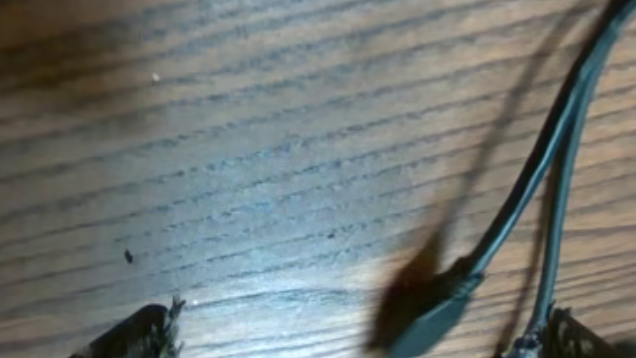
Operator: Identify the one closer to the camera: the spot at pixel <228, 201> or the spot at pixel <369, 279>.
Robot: The spot at pixel <228, 201>
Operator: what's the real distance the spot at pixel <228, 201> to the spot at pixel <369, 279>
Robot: 0.045 metres
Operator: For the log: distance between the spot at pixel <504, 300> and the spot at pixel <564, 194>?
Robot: 0.039 metres
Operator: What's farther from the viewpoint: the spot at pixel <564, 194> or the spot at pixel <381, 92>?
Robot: The spot at pixel <564, 194>
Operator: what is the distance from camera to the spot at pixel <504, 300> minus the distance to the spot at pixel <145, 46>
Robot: 0.060 metres
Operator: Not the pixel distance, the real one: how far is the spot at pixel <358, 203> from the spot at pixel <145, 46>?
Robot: 0.061 metres
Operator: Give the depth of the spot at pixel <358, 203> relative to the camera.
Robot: 0.140 metres
